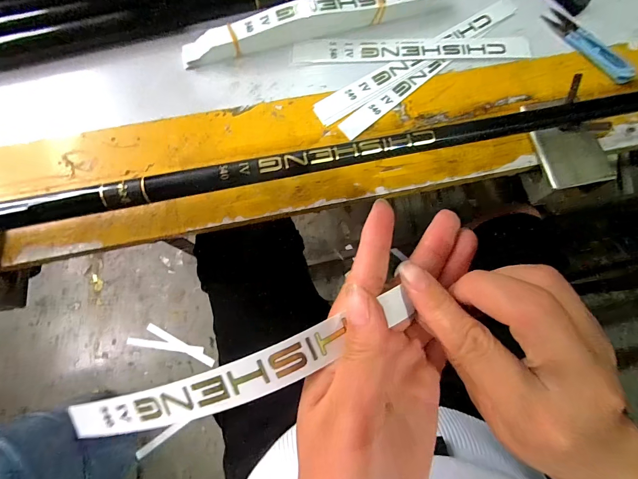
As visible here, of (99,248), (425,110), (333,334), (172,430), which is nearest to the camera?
(333,334)

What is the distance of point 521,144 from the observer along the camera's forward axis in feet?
0.961

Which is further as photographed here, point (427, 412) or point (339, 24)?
point (339, 24)

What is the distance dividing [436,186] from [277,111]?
0.160 metres

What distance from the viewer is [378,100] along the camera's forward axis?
0.997 ft

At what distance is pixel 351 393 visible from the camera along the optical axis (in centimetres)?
14.0

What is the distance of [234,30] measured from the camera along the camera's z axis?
0.979ft

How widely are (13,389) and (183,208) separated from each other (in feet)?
3.456

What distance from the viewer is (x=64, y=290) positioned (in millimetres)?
946

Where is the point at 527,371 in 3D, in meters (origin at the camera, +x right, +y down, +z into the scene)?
(0.089, 0.056, 0.140)

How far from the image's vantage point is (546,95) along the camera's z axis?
300 mm

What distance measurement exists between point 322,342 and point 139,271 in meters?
0.972

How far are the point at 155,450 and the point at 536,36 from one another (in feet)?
3.780

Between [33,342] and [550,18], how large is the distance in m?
1.304

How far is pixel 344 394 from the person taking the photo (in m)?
0.141

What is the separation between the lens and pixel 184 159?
29.0cm

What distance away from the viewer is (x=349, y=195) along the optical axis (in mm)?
282

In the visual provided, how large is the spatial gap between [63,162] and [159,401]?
0.799ft

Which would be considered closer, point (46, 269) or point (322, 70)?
point (322, 70)

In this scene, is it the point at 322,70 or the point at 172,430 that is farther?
the point at 172,430

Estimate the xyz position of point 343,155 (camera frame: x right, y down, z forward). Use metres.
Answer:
(0.019, -0.066, 0.254)

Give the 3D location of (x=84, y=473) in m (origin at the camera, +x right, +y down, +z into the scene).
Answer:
(-0.478, 0.477, 0.663)

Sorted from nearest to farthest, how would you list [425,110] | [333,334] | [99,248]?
[333,334] < [99,248] < [425,110]
